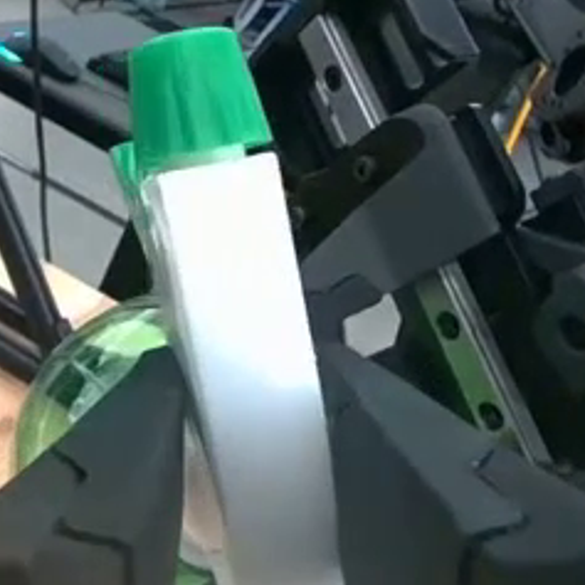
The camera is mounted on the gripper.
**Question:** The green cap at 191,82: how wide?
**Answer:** 0.015 meters

